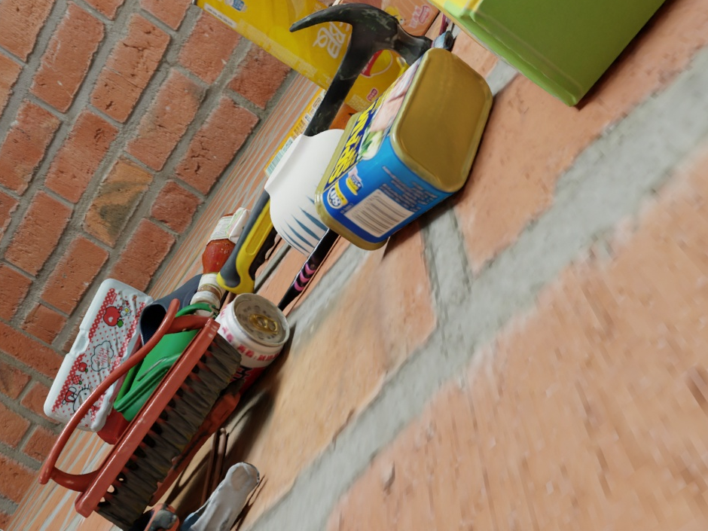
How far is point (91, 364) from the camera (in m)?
0.907
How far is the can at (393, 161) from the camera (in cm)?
41.8
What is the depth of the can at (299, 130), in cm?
80.0
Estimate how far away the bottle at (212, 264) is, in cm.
90.1
